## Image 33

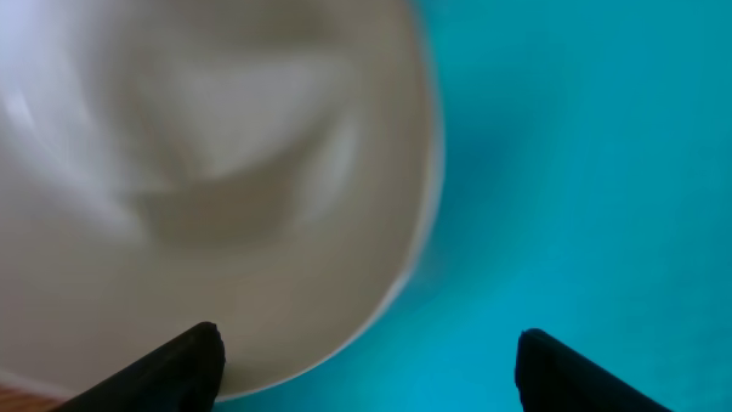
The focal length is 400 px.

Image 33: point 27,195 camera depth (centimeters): 11.3
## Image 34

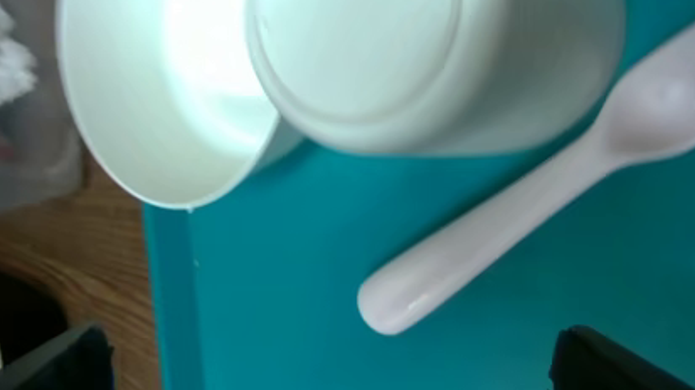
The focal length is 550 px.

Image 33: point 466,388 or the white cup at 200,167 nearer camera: white cup at 200,167
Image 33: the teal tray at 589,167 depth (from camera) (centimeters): 12.3
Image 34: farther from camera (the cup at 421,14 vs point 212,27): point 212,27
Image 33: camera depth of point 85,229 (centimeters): 12.0
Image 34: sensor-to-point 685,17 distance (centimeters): 14.4
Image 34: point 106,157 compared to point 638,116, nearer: point 638,116
